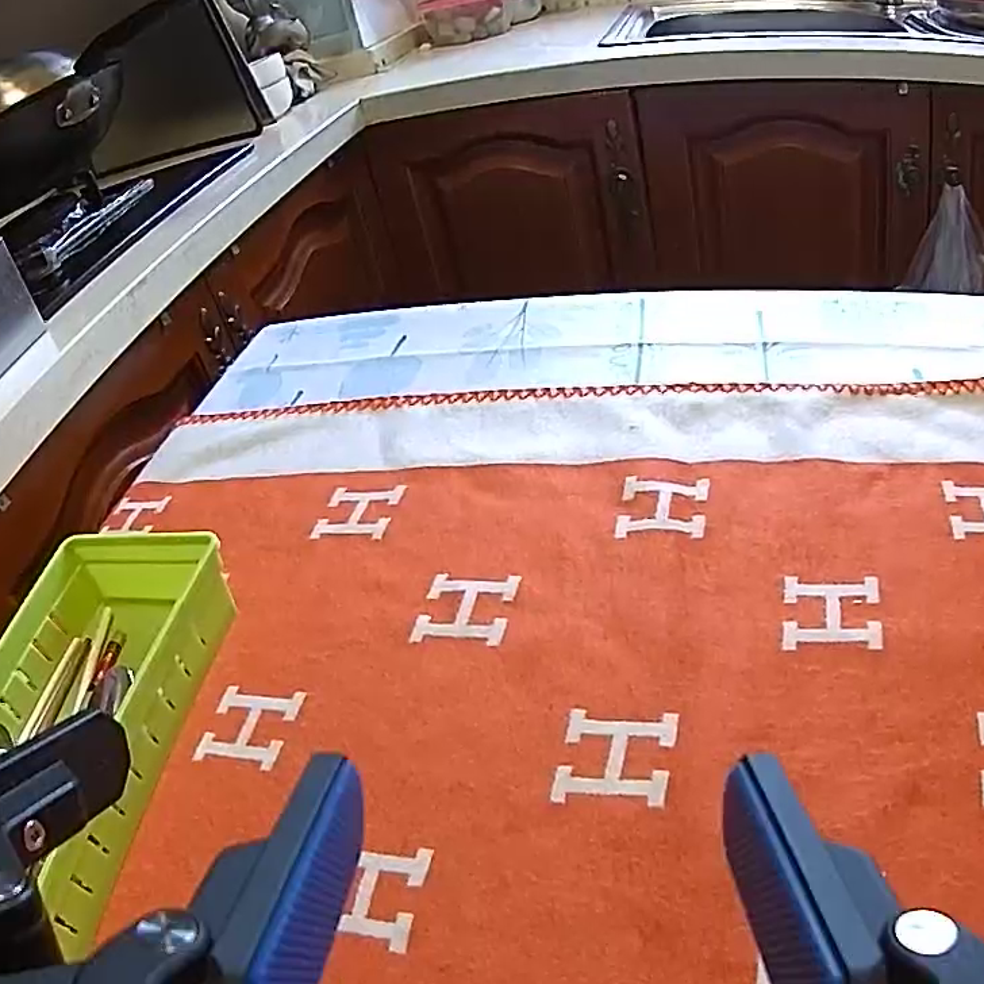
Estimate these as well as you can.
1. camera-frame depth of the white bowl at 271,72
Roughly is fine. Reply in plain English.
Looks like 35in.
